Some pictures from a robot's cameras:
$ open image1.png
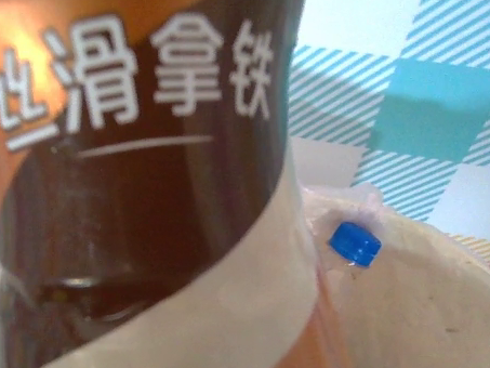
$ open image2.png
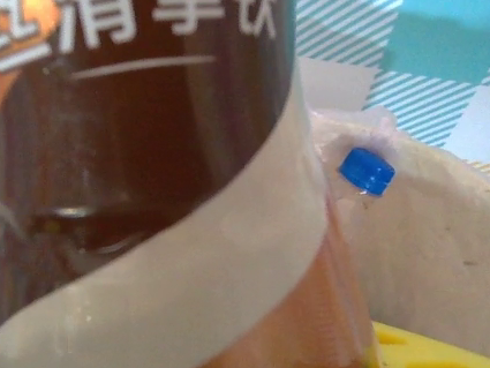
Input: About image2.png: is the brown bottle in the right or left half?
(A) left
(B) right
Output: A
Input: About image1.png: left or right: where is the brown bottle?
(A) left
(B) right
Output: A
